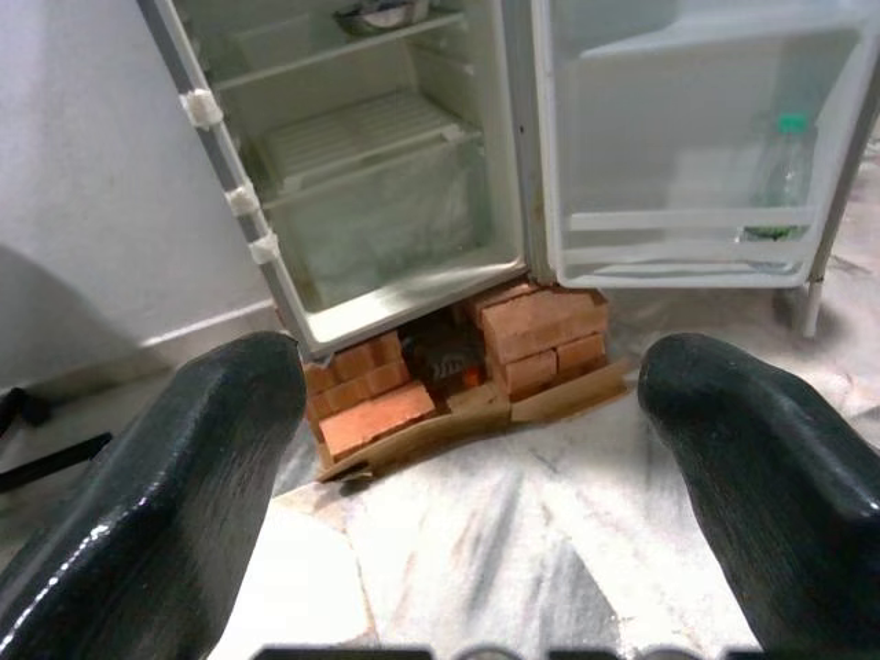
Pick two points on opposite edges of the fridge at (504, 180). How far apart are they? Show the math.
Real span ≈ 84.3 cm
Edges: (219, 180), (851, 180)
Span in pixels = 851 − 219 = 632 px
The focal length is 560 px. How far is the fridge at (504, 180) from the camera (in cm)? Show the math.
Distance = focal length × real span / span in pixels = 560 × 84.3 / 632 = 74.7 cm
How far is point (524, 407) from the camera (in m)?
0.997
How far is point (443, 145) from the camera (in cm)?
89.9
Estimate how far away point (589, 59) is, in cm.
67.7
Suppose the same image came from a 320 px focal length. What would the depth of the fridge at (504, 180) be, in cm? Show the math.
Distance = focal length × real span / span in pixels = 320 × 84.3 / 632 = 42.7 cm
